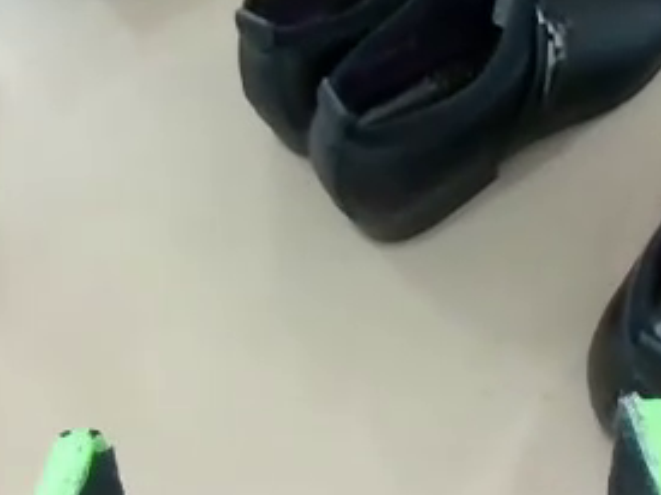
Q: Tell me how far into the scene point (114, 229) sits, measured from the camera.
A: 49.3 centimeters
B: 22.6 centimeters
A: A: 49.3 centimeters
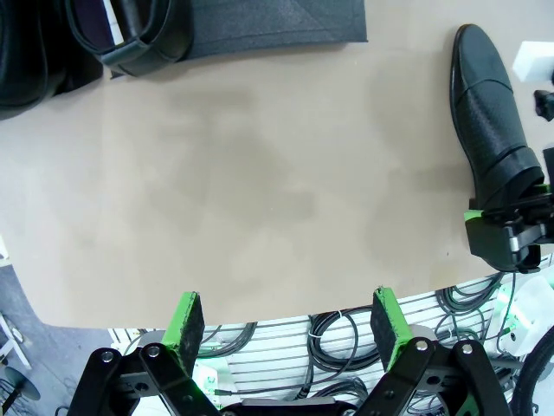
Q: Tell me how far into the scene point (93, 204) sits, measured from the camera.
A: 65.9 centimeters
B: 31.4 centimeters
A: B: 31.4 centimeters
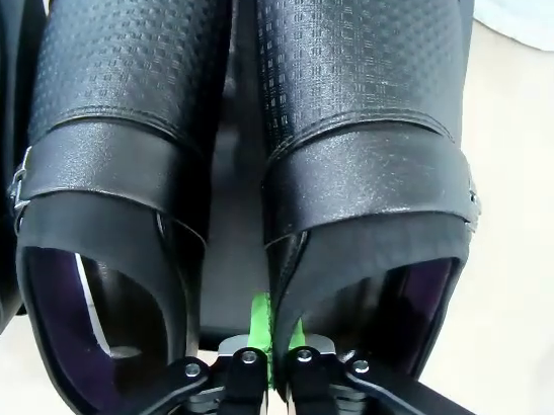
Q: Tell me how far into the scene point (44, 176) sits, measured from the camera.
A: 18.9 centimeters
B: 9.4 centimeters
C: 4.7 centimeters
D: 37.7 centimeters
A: B: 9.4 centimeters
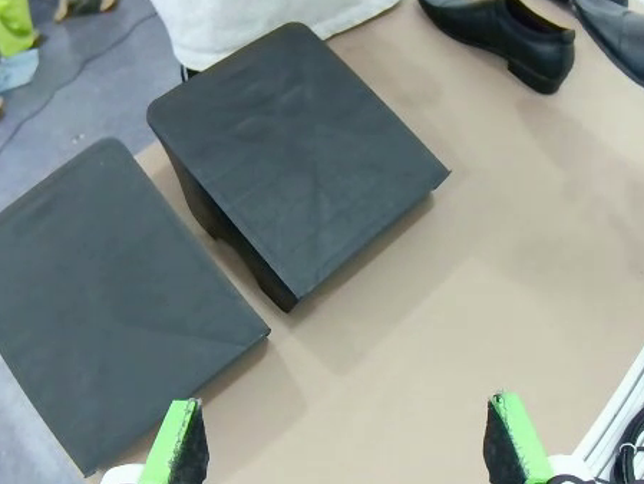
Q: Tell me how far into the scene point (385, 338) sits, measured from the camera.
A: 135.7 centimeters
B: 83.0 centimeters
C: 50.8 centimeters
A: C: 50.8 centimeters
